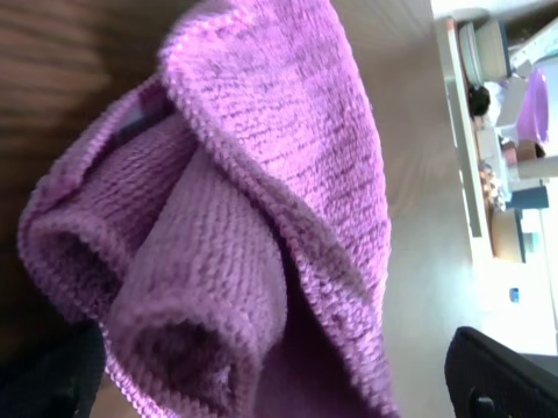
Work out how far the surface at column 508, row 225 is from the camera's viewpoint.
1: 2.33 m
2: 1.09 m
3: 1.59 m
2
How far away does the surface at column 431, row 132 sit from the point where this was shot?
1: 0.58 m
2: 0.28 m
1
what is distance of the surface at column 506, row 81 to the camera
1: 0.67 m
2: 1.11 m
2
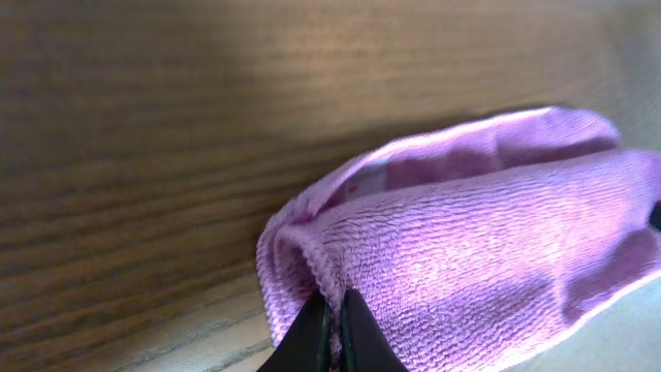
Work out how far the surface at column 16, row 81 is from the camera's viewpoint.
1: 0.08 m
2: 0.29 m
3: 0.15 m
1
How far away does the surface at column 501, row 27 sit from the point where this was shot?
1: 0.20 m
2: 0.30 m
1
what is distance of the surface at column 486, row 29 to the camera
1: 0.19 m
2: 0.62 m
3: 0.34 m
1
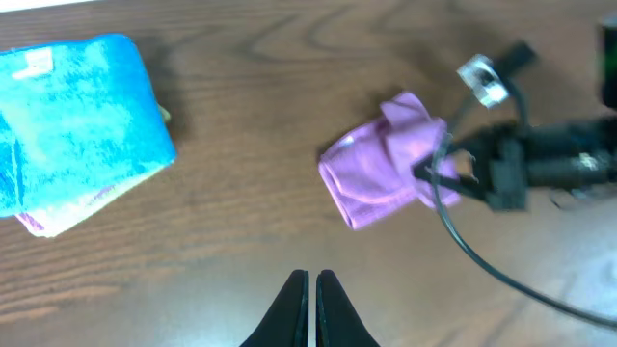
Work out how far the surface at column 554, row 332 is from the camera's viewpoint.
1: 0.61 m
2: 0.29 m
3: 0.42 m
3
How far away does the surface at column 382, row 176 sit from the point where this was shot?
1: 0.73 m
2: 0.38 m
2
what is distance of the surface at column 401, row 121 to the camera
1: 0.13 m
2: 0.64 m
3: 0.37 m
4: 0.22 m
3
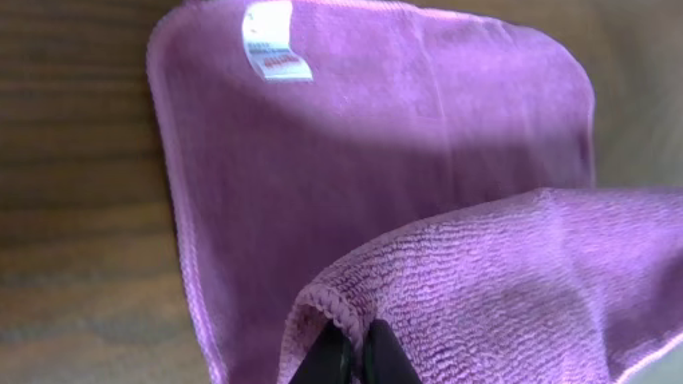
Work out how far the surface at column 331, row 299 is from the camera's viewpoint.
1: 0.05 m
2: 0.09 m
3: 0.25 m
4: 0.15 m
2
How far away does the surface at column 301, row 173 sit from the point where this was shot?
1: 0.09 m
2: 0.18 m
2
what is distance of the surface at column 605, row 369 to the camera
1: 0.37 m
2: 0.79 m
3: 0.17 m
3
